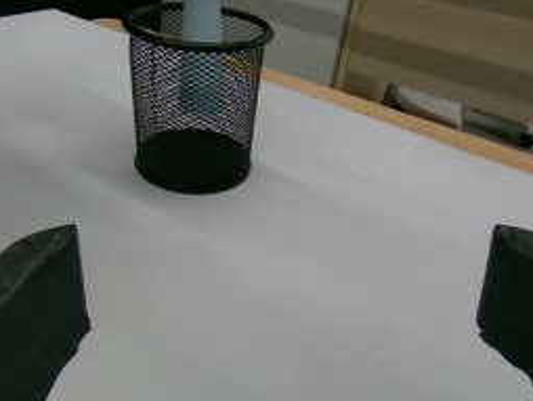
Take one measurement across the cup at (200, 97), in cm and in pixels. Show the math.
Real span ≈ 7.6 cm
Edge pixels: (133, 97), (257, 97)
Span in pixels = 257 − 133 = 124 px
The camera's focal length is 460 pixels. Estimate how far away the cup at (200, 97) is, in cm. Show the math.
Depth = focal length × real span / span in pixels = 460 × 7.6 / 124 = 28.2 cm
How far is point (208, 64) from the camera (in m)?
0.249
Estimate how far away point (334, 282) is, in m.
0.246
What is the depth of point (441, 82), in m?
1.363
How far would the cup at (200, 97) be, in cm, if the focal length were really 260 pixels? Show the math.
Depth = focal length × real span / span in pixels = 260 × 7.6 / 124 = 15.9 cm
